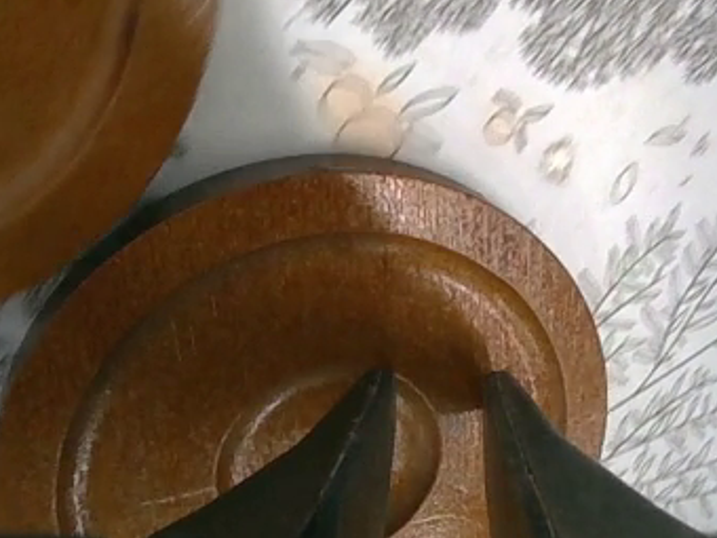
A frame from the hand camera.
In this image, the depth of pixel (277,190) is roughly 0.13 metres.
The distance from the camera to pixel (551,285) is 0.15 metres.
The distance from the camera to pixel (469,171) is 0.15 metres.
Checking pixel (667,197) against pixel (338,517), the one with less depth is pixel (338,517).
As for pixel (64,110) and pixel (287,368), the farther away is pixel (287,368).
